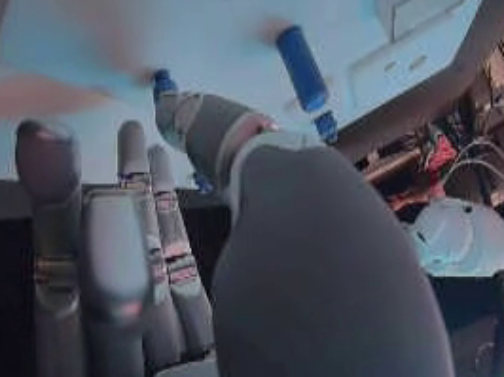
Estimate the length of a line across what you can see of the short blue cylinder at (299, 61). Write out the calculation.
True size ≈ 3.9 cm
Opposite edges: (287, 30), (318, 108)
Size in pixels = √((318 - 287)² + (108 - 30)²) = 84 px
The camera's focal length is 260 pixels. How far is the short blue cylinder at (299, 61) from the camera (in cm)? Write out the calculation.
Depth = focal length · true size / size in pixels = 260 · 3.9 / 84 = 12.1 cm
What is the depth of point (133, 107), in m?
0.141
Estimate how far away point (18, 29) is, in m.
0.070
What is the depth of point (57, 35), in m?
0.082
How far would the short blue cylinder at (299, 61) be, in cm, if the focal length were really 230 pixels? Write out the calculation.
Depth = focal length · true size / size in pixels = 230 · 3.9 / 84 = 10.7 cm
